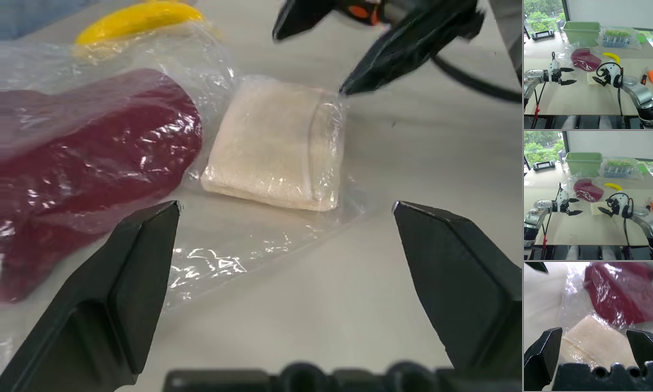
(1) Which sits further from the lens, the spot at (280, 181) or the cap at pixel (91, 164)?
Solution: The spot at (280, 181) is the more distant one.
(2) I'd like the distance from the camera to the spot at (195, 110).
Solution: 21.4 centimeters.
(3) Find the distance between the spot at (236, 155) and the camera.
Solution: Roughly 21.0 centimeters.
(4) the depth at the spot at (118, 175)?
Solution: It's 16.8 centimeters away.
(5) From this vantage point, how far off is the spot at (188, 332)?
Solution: Roughly 14.2 centimeters.
